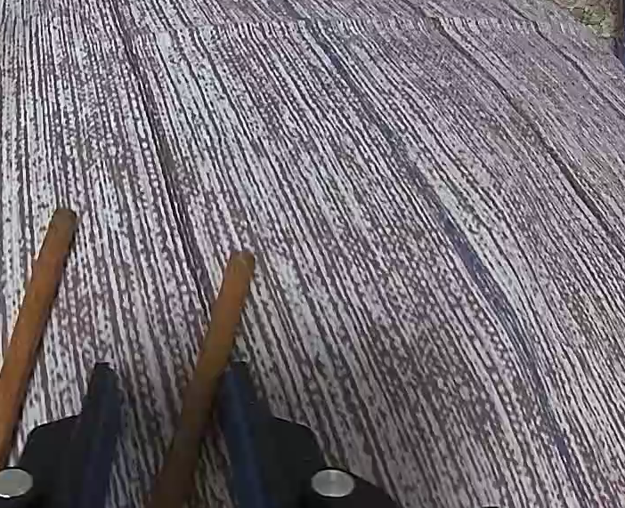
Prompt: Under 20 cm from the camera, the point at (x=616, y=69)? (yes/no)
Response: no

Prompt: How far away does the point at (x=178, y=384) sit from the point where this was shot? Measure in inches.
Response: 5.0 in, roughly.

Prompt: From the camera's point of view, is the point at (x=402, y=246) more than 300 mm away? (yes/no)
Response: no

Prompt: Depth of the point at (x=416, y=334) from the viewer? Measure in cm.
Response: 15.0 cm from the camera.

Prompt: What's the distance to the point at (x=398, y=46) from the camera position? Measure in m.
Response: Somewhere near 0.245 m.

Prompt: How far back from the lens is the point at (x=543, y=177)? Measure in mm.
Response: Maybe 207 mm.

